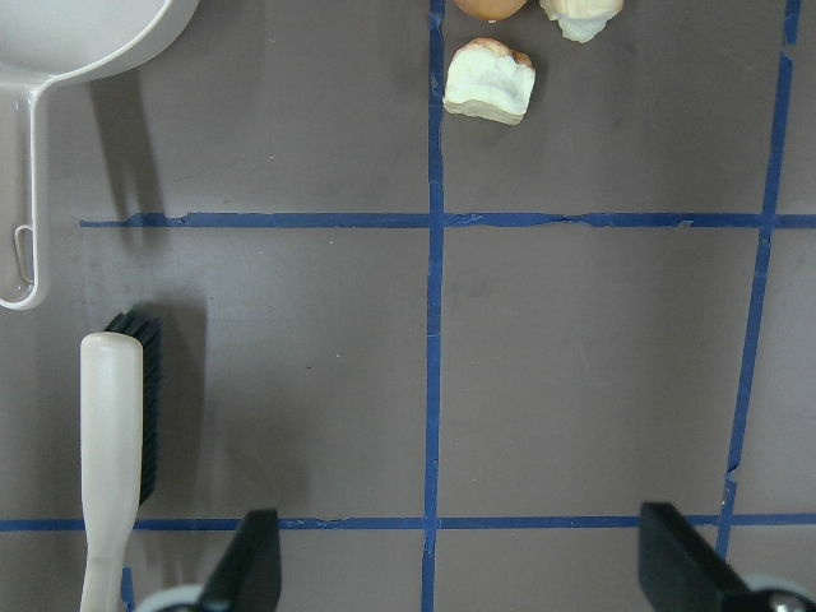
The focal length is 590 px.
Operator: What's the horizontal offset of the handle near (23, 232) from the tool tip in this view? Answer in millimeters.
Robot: Close to 239 mm left.
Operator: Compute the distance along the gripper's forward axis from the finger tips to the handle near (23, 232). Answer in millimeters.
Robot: That'd be 194 mm.
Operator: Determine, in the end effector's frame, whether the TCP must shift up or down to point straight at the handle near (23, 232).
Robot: Shift up.
